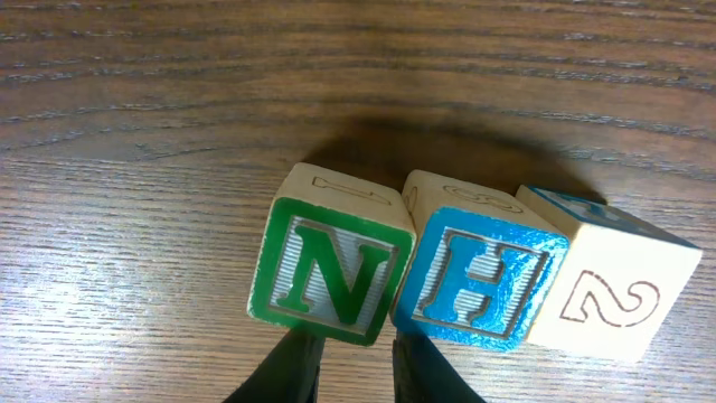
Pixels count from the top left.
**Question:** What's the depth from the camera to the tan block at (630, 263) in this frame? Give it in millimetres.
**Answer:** 76 millimetres

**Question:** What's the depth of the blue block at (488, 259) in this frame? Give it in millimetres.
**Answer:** 73 millimetres

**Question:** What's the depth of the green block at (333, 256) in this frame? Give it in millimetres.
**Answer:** 72 millimetres

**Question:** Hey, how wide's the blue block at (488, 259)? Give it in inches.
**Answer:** 1.1 inches

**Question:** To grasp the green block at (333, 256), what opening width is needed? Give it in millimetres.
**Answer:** 28 millimetres

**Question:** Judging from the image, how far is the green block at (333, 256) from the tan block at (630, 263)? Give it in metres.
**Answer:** 0.062 metres

